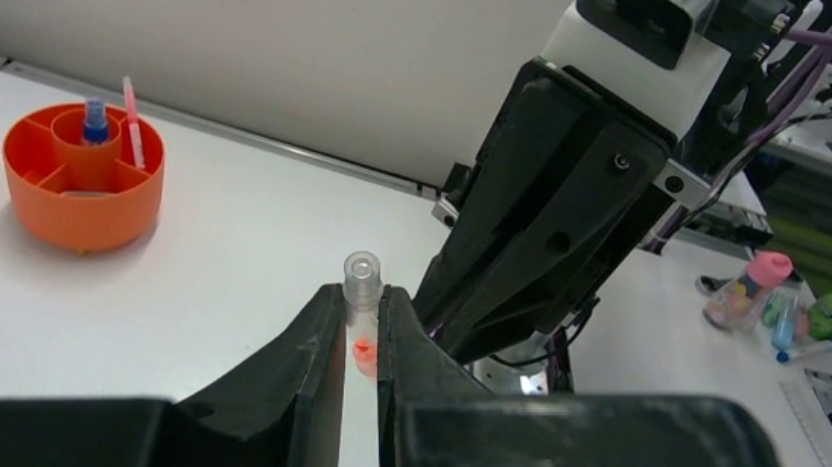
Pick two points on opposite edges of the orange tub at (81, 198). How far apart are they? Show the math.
Physical size ≈ 15.1 cm
Edge pixels: (83, 104), (83, 251)
Apparent size = 251 - 104 = 147 px
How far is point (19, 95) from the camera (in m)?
0.751
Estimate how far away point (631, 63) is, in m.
0.198
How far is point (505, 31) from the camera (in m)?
0.769
